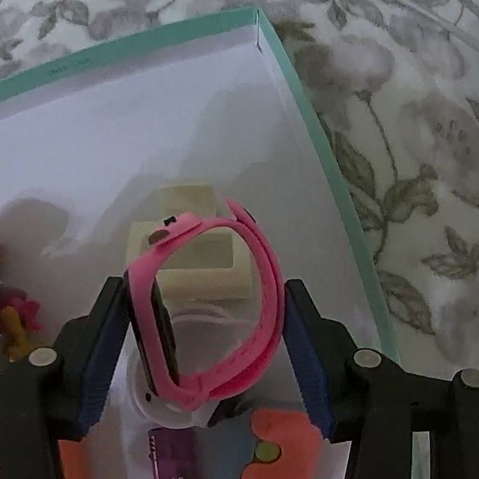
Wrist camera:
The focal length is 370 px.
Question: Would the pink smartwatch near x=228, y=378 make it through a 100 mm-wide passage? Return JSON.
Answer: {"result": true}

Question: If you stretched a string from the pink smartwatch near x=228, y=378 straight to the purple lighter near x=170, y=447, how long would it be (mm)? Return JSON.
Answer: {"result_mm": 61}

